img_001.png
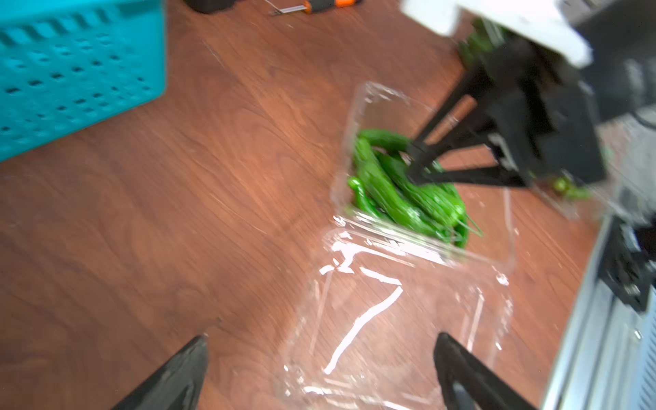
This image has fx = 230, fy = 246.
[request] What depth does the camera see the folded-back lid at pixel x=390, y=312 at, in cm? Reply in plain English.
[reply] Its depth is about 21.0 cm.
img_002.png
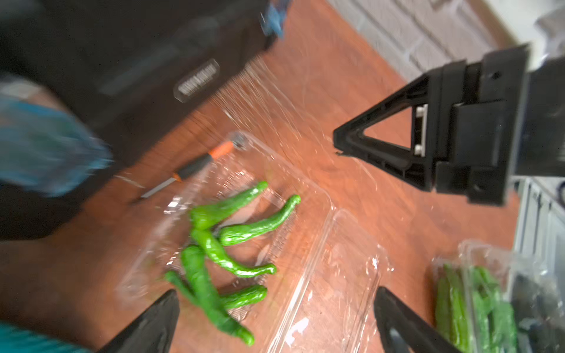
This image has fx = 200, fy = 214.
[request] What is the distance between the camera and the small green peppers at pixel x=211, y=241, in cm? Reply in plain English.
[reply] Approximately 20.9 cm.
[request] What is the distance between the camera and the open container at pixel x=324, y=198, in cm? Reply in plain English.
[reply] It's about 27.9 cm away.
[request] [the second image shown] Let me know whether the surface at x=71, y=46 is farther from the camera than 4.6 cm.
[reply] Yes.
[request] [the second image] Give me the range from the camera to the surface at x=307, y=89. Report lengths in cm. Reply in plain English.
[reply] About 33.1 cm.
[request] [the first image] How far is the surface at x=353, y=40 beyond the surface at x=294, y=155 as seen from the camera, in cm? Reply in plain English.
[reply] 7.0 cm farther.
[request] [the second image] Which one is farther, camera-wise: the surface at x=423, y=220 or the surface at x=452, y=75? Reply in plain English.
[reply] The surface at x=423, y=220 is farther.
